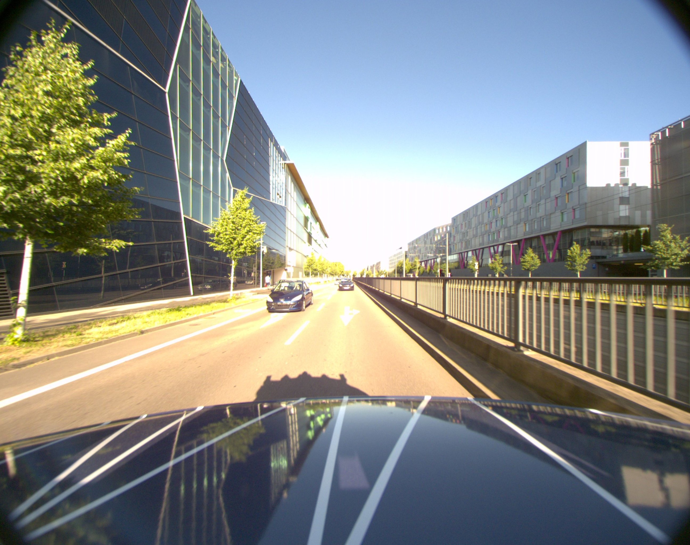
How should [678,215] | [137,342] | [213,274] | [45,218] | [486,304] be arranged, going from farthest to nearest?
1. [678,215]
2. [213,274]
3. [137,342]
4. [45,218]
5. [486,304]

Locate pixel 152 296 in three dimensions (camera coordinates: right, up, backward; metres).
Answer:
(-11.62, -1.29, -14.49)

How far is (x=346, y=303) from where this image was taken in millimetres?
15498

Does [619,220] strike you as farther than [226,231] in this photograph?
Yes

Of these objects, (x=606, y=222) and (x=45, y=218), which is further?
(x=606, y=222)

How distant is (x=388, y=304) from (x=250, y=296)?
44.4ft

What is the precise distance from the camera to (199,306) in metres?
13.3

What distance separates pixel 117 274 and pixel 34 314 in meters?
3.61

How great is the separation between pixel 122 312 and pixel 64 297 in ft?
6.28

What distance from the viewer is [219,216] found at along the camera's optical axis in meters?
14.5

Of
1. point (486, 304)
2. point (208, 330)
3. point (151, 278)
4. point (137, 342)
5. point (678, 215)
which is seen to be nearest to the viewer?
point (486, 304)

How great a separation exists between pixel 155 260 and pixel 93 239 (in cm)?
810

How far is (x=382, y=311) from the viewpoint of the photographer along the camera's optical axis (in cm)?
1122

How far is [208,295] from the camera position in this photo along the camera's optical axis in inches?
794

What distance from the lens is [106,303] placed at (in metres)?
11.7

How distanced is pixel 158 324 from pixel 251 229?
823 centimetres

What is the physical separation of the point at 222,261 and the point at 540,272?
224ft

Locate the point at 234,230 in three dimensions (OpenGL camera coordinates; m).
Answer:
(-7.38, 2.92, -15.95)

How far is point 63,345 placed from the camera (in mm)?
6103

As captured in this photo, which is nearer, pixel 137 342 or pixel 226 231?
pixel 137 342

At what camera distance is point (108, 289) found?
11.9 metres

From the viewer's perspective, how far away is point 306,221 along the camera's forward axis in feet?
212

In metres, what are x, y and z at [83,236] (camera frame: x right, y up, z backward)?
(-7.43, 1.09, -6.85)
